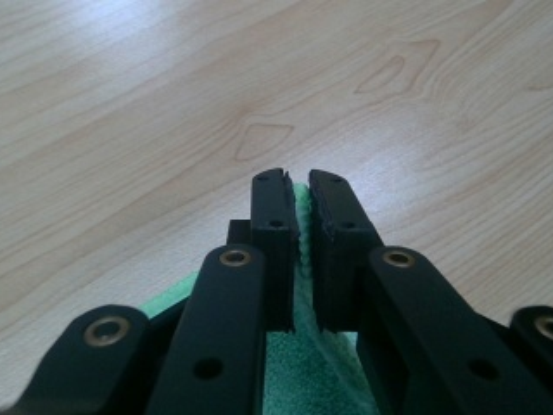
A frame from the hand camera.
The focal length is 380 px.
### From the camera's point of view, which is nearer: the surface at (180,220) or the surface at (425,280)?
The surface at (425,280)

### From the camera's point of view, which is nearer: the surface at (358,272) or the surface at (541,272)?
The surface at (358,272)

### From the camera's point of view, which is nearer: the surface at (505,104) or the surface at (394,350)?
The surface at (394,350)

